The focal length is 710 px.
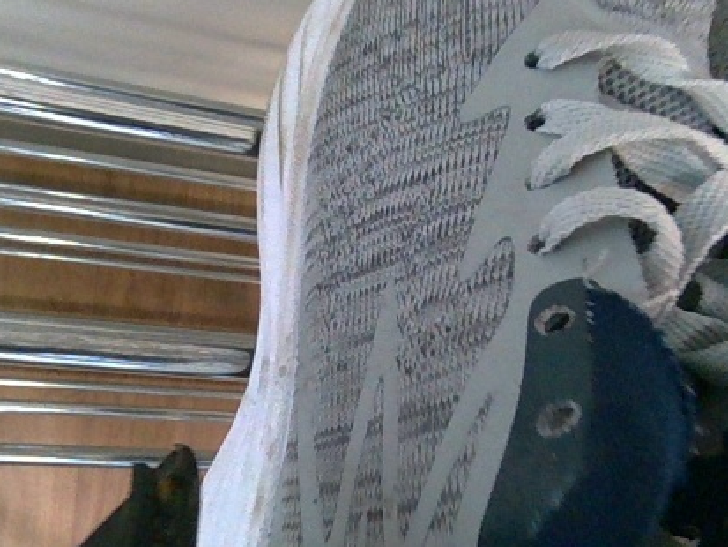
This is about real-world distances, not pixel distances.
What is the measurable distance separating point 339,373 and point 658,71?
0.064m

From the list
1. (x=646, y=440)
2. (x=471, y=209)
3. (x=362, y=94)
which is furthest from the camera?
(x=362, y=94)

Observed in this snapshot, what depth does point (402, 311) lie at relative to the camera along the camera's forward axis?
0.100 m

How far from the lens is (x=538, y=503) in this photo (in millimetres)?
74

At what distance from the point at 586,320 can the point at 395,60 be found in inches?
2.57

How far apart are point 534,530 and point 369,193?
0.061 metres

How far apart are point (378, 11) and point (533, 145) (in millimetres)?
49

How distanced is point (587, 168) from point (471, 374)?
0.032 metres

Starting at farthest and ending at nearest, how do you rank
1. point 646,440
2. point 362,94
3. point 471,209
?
point 362,94 > point 471,209 > point 646,440

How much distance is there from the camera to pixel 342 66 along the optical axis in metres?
0.134

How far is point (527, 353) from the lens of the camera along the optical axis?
3.30 inches

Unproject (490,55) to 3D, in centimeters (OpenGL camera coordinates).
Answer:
(2.0, 3.5, -11.9)

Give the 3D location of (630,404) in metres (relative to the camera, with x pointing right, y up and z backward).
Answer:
(0.028, -0.014, -0.075)

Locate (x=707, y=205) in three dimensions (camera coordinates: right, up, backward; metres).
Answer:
(0.044, 0.009, -0.096)

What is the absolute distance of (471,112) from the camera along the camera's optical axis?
0.114 meters

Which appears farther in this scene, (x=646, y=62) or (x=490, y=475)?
(x=646, y=62)

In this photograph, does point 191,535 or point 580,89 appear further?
point 580,89

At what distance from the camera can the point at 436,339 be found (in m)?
0.094

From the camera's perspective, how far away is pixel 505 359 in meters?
0.086

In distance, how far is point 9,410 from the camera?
0.655 meters

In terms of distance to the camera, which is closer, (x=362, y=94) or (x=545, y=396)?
(x=545, y=396)

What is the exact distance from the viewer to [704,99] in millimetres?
107

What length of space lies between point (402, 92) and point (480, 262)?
0.041m
